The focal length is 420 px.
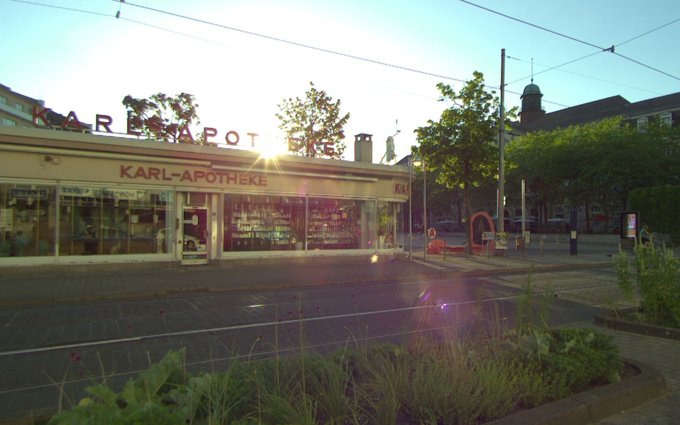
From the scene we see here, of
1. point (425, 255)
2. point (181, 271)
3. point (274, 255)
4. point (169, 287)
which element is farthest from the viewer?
point (425, 255)

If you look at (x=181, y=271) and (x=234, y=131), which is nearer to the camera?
(x=181, y=271)

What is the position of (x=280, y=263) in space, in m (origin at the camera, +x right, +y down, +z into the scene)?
(-2.17, 1.78, 15.42)

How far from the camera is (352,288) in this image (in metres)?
10.0

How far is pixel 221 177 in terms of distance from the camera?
597 inches

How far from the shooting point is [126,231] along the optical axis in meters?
14.2

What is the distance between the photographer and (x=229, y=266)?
14.1 m

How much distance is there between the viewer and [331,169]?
57.3 ft

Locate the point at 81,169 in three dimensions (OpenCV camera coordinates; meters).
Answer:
(-7.89, -1.26, 13.06)

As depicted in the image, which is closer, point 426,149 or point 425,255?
point 425,255

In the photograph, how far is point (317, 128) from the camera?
84.9 feet

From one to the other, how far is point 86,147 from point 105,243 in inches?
120

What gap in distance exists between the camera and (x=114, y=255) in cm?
1353

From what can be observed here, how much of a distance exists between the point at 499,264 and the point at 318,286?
943 centimetres

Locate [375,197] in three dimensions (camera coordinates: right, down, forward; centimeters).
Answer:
(157, -63, 1863)

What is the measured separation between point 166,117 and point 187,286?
79.1 ft

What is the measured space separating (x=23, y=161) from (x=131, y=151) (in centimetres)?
282

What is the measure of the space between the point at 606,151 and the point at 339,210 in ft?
91.6

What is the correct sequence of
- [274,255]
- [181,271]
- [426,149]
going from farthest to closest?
[426,149] > [274,255] > [181,271]

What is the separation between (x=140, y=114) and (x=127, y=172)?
16.0 meters

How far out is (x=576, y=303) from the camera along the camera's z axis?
8.25 meters

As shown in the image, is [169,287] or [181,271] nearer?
[169,287]

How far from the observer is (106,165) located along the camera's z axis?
13394mm
